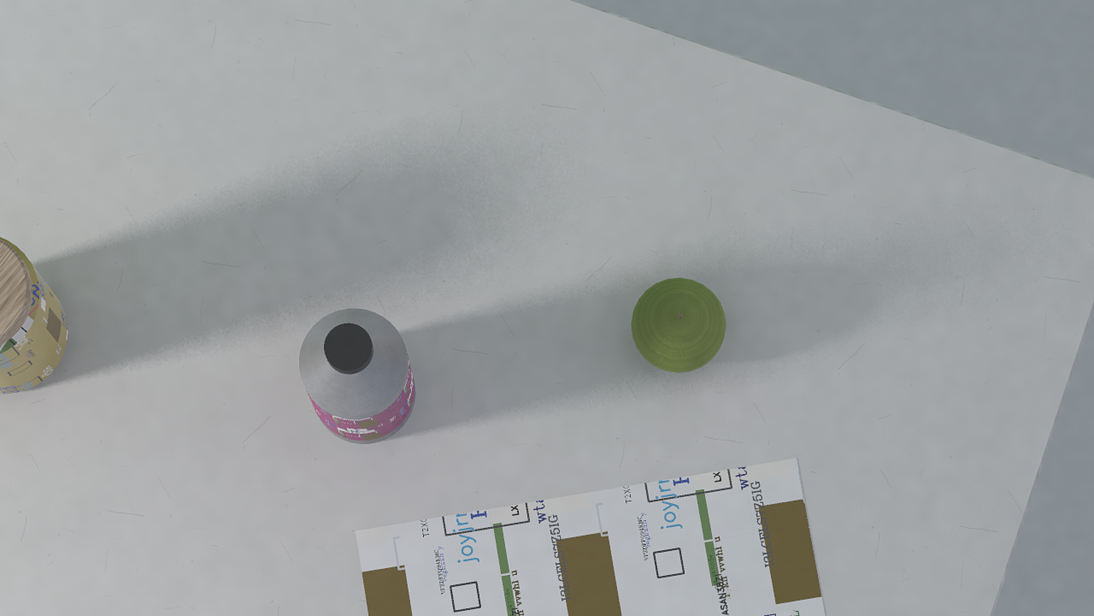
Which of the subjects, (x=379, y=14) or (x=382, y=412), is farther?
(x=379, y=14)

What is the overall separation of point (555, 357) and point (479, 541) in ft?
0.441

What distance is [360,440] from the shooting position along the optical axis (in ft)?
7.454

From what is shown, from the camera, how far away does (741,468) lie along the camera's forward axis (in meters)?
2.284

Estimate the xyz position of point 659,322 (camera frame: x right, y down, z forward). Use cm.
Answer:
(7.4, 0.9, 224.7)

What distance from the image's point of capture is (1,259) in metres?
2.161

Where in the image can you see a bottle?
[357, 376]

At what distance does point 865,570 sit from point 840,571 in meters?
0.016

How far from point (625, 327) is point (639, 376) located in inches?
1.36

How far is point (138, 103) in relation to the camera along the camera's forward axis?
2335 millimetres

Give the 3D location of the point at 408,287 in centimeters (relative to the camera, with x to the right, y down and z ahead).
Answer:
(-9.3, -1.4, 231.0)

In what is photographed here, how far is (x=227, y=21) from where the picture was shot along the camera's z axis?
2.346 m

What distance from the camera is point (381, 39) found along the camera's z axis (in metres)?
2.343

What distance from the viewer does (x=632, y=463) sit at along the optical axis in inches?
89.98

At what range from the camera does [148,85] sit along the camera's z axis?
7.670 ft

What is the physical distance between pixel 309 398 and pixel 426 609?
166 mm
